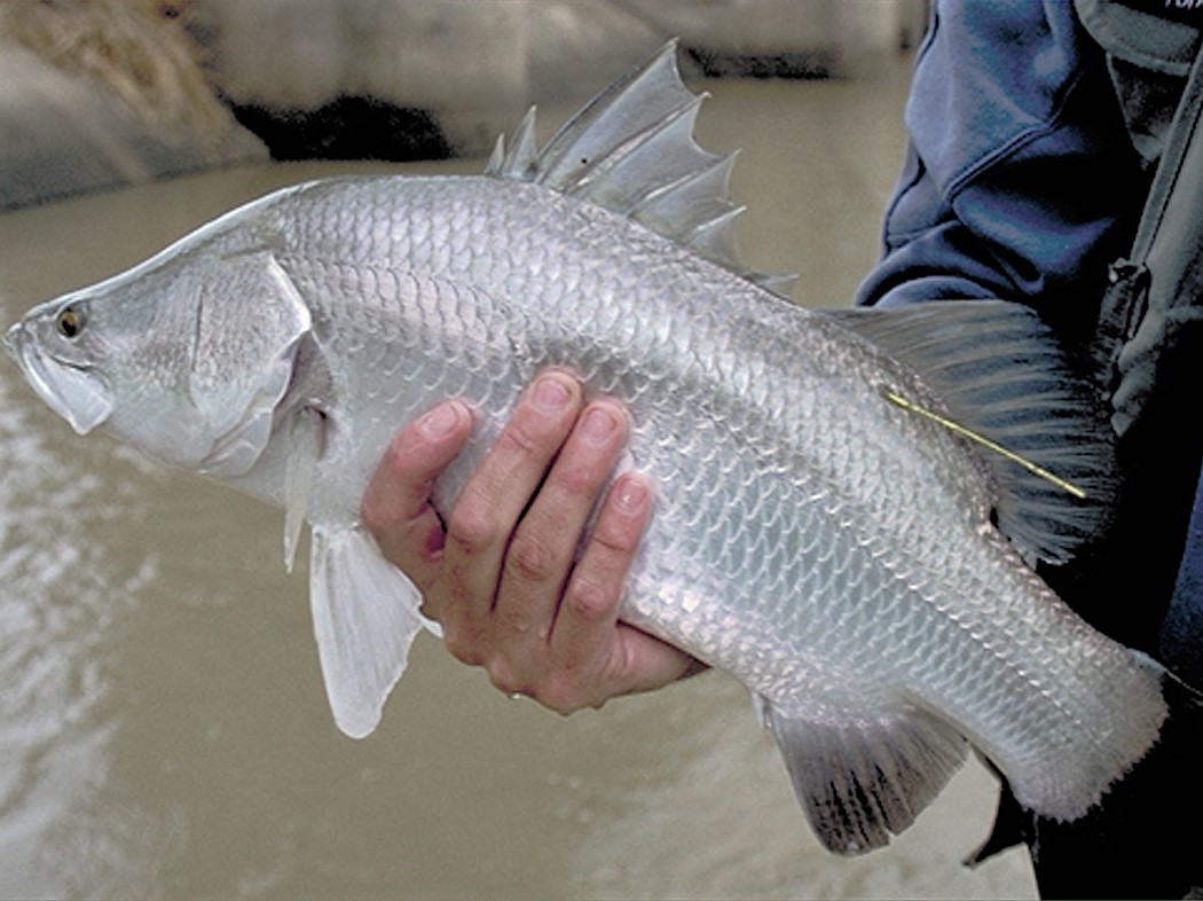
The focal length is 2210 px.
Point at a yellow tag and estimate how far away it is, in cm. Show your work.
Pixel: (987, 444)
Edge pixels: (886, 393), (1085, 494)
Size in pixels = sqrt((1085 - 886)^2 + (494 - 393)^2) = 223 px
Actual size: about 7.6 cm
Depth = focal length * actual size / size in pixels = 2210 * 7.6 / 223 = 75.3 cm
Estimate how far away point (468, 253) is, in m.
0.731
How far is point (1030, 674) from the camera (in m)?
0.746
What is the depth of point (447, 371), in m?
0.735
